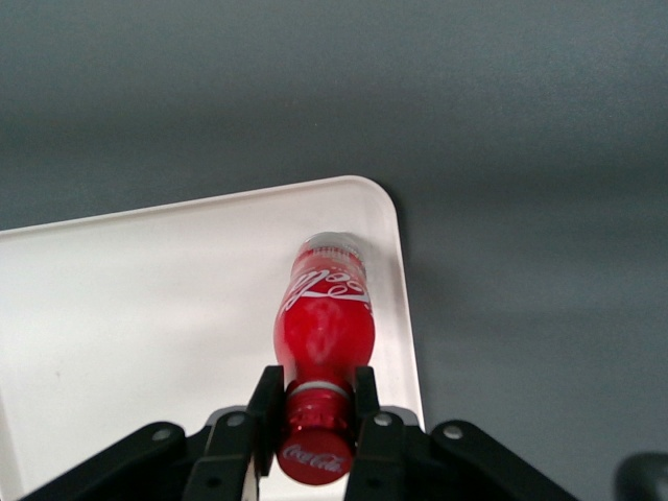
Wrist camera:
Say how far the bottle at <324, 324> is from the surface at <534, 69>. Use mm. Leave out the unit.
245

Say how far the surface at <327, 379> is from the surface at <520, 128>. Use mm. Leave out the unit.
241

Say how far the surface at <124, 55> is from the surface at <480, 254>. Use mm. Leave out the unit.
309

Say how far the surface at <343, 105> is from the surface at <68, 323>. Use mm. Leave out the unit.
288

What's the depth to the surface at <343, 105> (mm)? Leave out the unit.
296

Looking at this photo, what's the depth of the bottle at <324, 324> (mm)? Leave out the unit.
165

